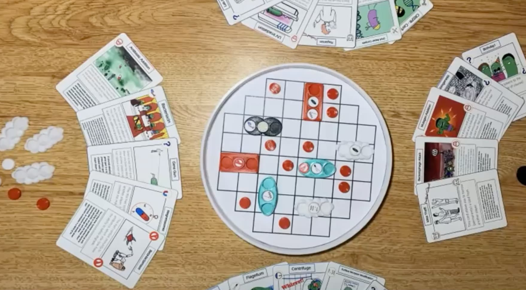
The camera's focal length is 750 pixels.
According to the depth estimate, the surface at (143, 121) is 32.2in from the camera.
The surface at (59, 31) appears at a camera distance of 32.4in.
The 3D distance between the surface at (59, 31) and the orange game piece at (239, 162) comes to 9.6in.
